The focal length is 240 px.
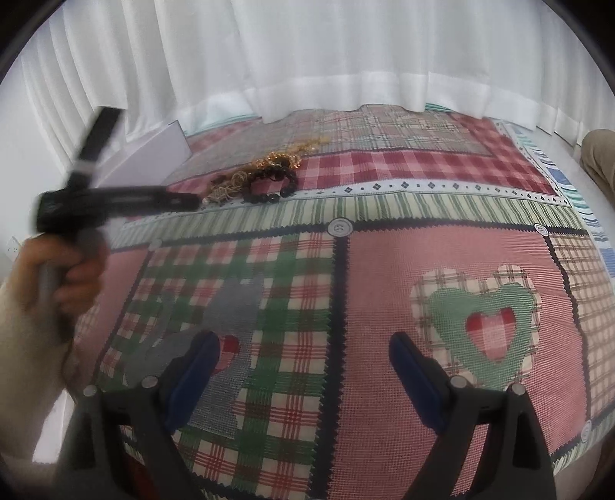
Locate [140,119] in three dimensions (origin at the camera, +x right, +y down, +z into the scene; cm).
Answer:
(-55.4, -49.6, 53.7)

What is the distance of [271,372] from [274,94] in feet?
1.73

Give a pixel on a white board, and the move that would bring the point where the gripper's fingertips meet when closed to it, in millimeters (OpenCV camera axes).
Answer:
(169, 150), offset (-293, -287, 280)

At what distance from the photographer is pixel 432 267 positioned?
0.17 m

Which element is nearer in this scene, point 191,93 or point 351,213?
point 351,213

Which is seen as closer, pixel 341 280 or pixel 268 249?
pixel 341 280

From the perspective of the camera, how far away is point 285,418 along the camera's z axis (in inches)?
5.13

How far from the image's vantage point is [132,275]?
0.25 m

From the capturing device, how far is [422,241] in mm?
191

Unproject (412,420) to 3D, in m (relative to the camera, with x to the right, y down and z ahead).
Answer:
(0.068, 0.096, 0.112)

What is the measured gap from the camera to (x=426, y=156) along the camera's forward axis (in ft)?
0.90

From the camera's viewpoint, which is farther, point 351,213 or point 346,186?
point 346,186

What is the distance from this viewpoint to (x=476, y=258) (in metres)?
0.17

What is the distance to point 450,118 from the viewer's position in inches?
14.14

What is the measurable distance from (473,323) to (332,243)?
13.9cm

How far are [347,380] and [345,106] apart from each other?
511 mm

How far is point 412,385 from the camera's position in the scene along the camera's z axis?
8.2 centimetres

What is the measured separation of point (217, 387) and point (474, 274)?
0.22 metres
